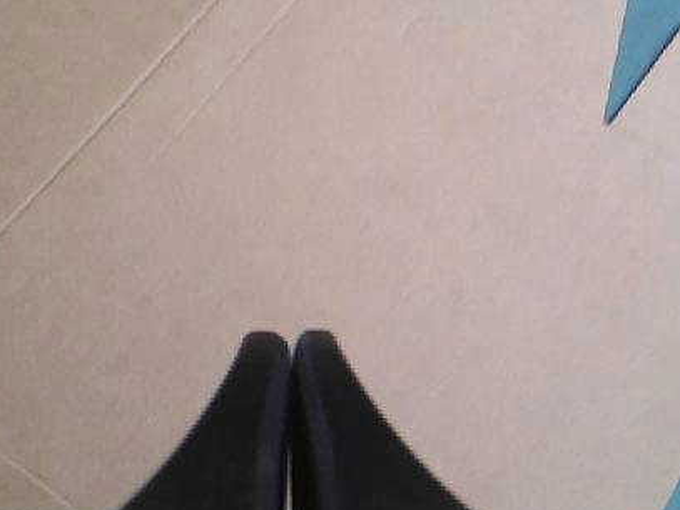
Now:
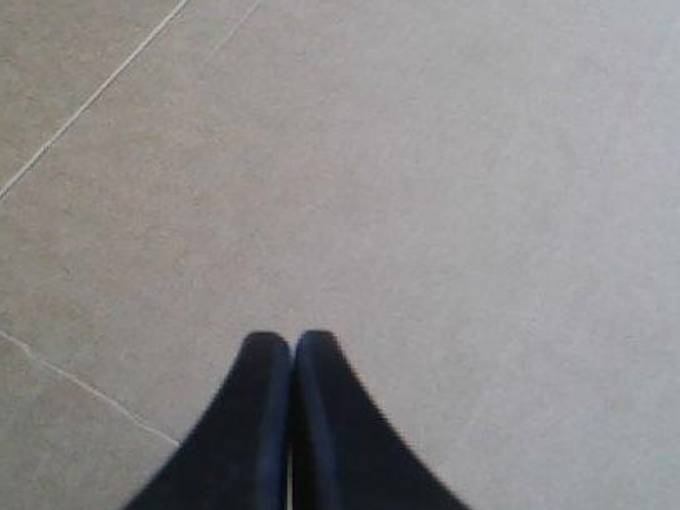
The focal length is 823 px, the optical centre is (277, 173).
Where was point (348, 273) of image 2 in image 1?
hidden
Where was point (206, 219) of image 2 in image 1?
[145, 329]
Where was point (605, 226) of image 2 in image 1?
[475, 375]
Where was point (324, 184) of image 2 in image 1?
[252, 305]
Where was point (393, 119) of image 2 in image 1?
[319, 244]
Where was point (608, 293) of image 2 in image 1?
[465, 438]
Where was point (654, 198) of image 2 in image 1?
[517, 353]
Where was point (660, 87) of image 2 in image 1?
[545, 244]
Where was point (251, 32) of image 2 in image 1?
[203, 127]
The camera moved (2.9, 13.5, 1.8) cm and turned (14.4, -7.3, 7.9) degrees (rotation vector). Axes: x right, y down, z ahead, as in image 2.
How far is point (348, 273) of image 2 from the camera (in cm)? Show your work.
Match in image 1: hidden, so can't triangulate
Estimated depth ≈ 28.5 cm
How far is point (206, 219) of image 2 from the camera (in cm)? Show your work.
Match in image 1: (145, 329)
Lens distortion: small
With the camera's turn undone = (145, 329) rotated by (-14.4, 7.3, -7.9) degrees = (284, 567)
Disparity in y = 567 - 219 = 348 px
Pixels from centre = 567 - 173 = 394 px
Depth = (focal length * move down - pixels from centre * move ahead) / disparity = (823 * 13.5 - 394 * 1.8) / 348 = (11110.5 - 709.2) / 348 = 10401.3 / 348 = 29.9 cm
